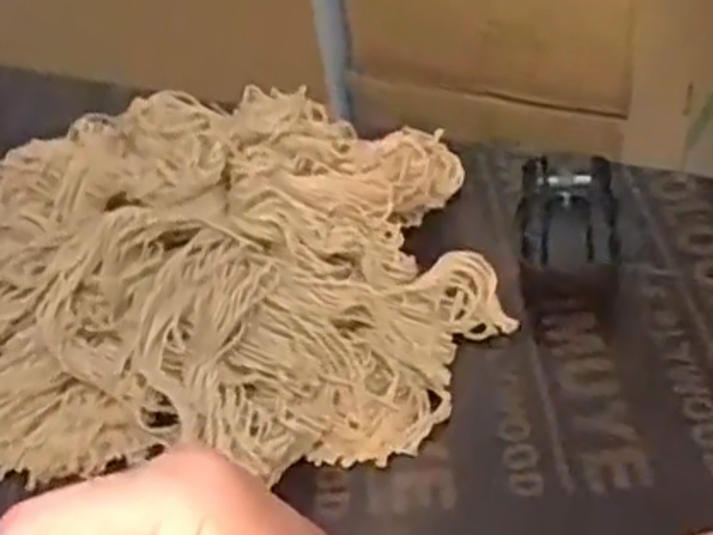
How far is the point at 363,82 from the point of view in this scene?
1458 mm

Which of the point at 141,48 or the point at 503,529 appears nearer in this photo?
the point at 503,529

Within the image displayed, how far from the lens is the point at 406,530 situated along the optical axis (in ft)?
1.35

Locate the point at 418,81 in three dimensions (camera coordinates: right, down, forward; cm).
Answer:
(9.1, -27.5, 147.3)

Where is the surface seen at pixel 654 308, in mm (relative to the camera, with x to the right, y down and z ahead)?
(149, 21, 497)

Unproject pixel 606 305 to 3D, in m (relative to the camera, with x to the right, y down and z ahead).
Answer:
(0.126, 0.019, 0.503)

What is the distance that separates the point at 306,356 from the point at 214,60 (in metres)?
1.05

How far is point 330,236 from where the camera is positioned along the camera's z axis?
1.689 ft

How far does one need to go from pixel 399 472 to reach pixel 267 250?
0.444 feet

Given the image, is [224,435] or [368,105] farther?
[368,105]

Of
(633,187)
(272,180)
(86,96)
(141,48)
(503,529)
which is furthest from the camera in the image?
(141,48)

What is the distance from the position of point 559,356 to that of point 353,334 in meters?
0.10

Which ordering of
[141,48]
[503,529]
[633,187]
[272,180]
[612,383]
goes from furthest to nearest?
[141,48] → [633,187] → [272,180] → [612,383] → [503,529]

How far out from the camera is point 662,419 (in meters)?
0.44

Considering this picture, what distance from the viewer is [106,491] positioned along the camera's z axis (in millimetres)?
239

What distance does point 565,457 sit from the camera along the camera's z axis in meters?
0.43

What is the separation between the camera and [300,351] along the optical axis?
0.45m

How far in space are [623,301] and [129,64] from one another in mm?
1096

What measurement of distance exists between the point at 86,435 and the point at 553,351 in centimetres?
22.3

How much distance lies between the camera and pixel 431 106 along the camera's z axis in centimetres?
150.4

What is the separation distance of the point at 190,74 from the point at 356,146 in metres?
0.93

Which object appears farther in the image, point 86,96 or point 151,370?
point 86,96

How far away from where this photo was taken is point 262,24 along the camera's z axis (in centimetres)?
136.5
